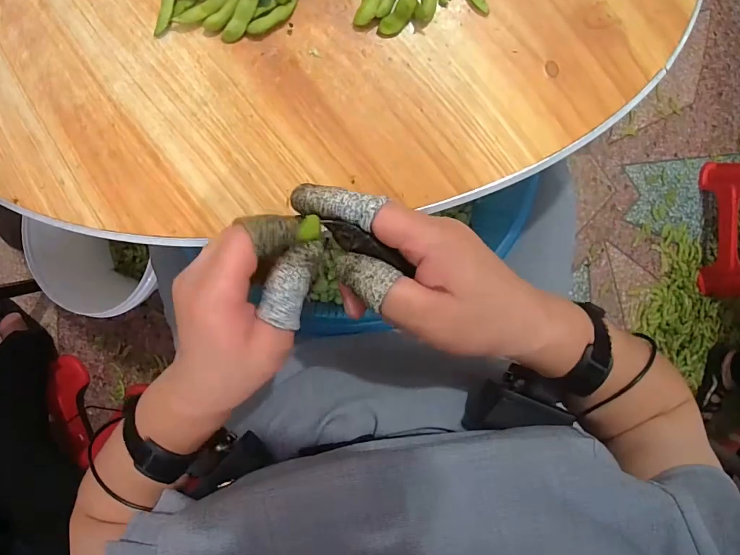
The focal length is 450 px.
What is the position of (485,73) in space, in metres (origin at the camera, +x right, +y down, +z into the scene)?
(0.085, -0.138, 0.281)

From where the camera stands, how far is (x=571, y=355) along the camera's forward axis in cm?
24.1

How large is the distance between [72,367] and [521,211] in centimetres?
120.4

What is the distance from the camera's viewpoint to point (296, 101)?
278 mm

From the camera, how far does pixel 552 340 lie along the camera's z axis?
0.232m

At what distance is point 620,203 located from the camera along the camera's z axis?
109.4cm

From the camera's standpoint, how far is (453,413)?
1.018 feet

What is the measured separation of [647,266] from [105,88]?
4.317 ft

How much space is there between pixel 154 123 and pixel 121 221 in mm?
76

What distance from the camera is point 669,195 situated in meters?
1.085

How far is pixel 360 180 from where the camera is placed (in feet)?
0.946

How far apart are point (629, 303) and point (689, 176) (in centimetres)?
43.8

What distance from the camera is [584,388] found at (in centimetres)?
26.2

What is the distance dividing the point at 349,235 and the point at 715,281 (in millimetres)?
1402

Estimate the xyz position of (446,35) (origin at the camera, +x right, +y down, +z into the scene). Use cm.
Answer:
(5.9, -16.7, 27.7)

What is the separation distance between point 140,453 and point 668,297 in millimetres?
1338

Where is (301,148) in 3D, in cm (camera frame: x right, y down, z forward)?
(-4.5, -8.5, 28.4)

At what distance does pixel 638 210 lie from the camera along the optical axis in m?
1.100
